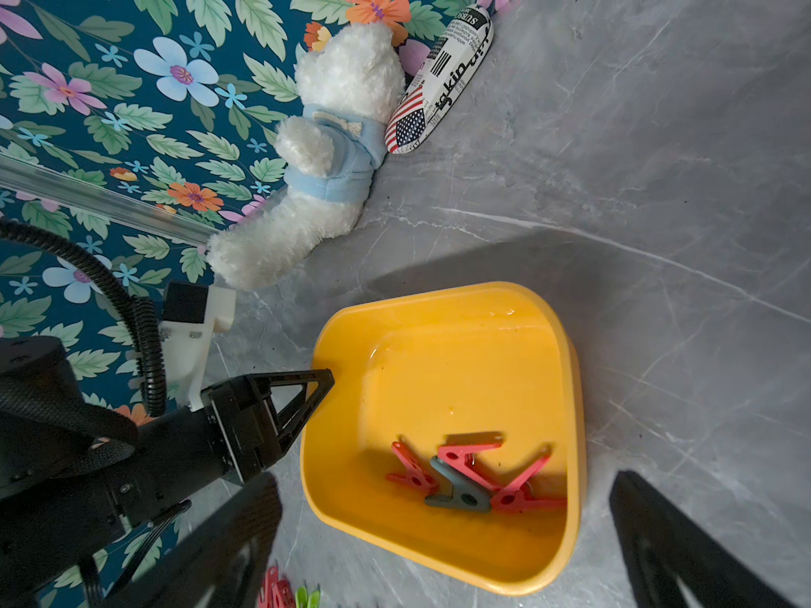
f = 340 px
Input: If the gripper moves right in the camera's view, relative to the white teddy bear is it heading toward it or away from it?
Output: Away from it.
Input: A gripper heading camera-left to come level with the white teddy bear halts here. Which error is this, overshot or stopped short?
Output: Stopped short.
